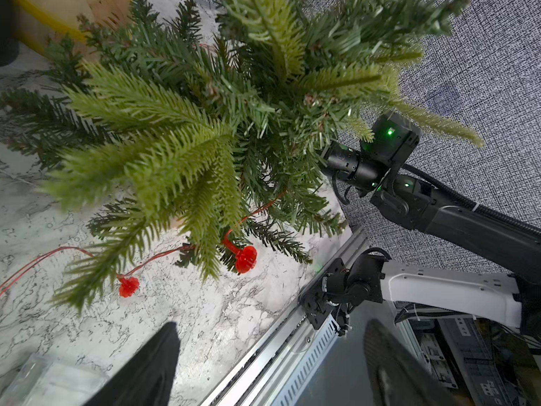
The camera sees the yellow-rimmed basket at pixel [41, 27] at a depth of 11.7 inches.
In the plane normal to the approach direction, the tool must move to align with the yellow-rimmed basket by 11.1 inches left and 5.2 inches up.
